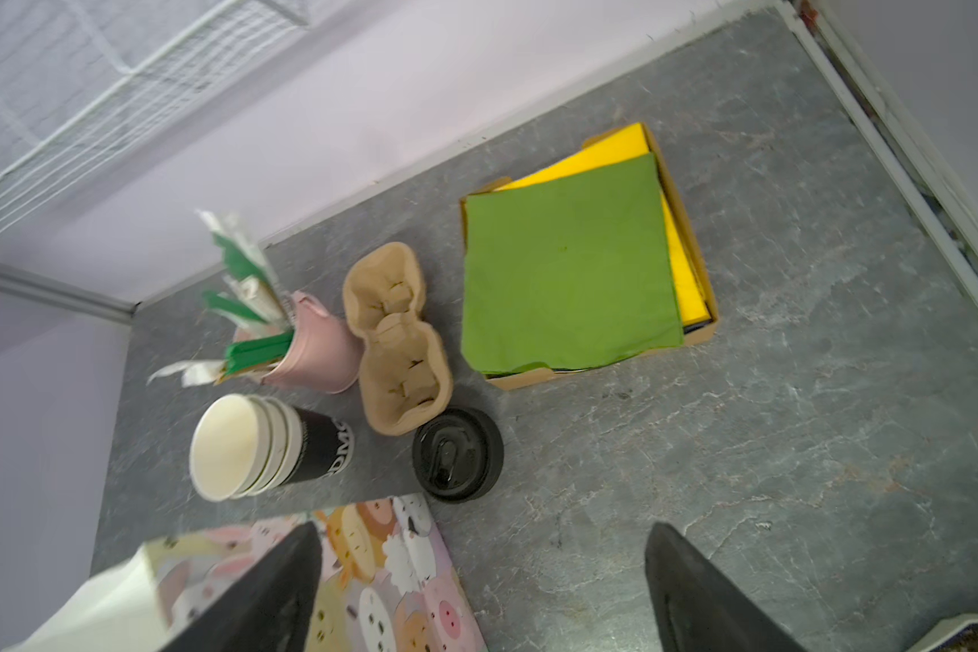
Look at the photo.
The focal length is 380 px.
Is the bag stand stacked cream-lined cups at (260, 444) closer to the right or left edge of the photo?
Answer:
left
Nudging the brown carrier at (397, 347) sideways with fingers on its left side in the camera's view: away from the gripper or toward the gripper?
Answer:
toward the gripper
Nudging the bag stand stacked cream-lined cups at (260, 444) so it sits nearer the image's vertical centre line means moving it which way, left or right?
Answer:
right
